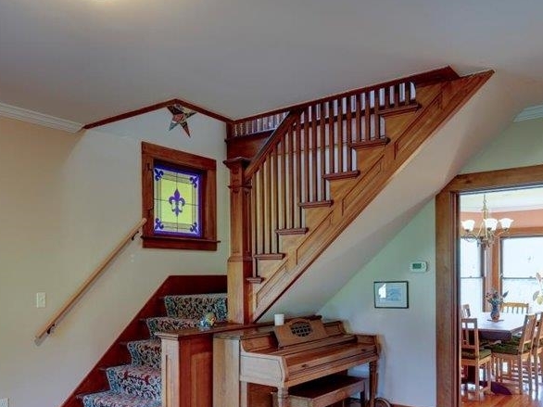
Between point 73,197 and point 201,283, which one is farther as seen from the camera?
point 201,283

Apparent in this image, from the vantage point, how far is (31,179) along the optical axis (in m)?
3.77

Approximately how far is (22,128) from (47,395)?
2.06 meters

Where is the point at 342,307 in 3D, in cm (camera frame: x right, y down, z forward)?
(67, 100, 453)

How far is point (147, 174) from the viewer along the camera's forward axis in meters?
4.71

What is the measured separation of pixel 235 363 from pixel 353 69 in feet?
6.85

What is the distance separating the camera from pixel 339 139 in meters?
3.57

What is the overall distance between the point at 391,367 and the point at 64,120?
3431 millimetres

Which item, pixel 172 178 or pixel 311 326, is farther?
pixel 172 178

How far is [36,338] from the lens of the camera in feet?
11.8

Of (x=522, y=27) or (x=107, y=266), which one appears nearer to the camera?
(x=522, y=27)

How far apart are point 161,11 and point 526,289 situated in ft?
27.8

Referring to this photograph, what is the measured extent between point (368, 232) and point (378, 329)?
106cm

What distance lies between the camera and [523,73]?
313 centimetres

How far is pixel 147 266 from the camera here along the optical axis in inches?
181

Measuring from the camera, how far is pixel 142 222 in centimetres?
454

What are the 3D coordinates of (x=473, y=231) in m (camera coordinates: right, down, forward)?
(3.48, 0.54, 8.55)

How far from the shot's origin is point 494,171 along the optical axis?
156 inches

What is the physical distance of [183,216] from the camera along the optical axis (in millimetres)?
5103

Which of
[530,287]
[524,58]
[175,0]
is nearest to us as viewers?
[175,0]

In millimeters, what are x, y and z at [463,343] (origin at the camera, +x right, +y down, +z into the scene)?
(2138, 1578, 5311)

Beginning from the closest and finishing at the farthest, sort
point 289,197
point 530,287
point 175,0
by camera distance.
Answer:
point 175,0, point 289,197, point 530,287

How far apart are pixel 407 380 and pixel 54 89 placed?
355 centimetres
